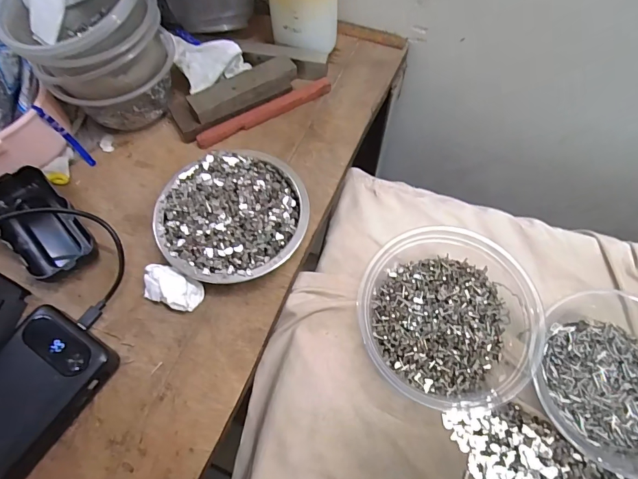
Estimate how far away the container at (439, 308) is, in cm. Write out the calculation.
Edge pixels: (358, 321), (545, 321)
Real span: about 14.5 cm
Span in pixels = 545 - 358 = 187 px
Focal length: about 400 px
Distance from the camera = focal length * real span / span in pixels = 400 * 14.5 / 187 = 31.0 cm
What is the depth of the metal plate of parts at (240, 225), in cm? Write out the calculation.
Edge pixels: (152, 217), (309, 217)
Real span: about 13.0 cm
Span in pixels = 309 - 152 = 157 px
Distance from the camera = focal length * real span / span in pixels = 400 * 13.0 / 157 = 33.1 cm
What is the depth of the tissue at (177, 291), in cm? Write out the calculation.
Edge pixels: (143, 276), (203, 300)
Real span: about 5.0 cm
Span in pixels = sqrt((203 - 143)^2 + (300 - 276)^2) = 65 px
Distance from the camera = focal length * real span / span in pixels = 400 * 5.0 / 65 = 30.8 cm
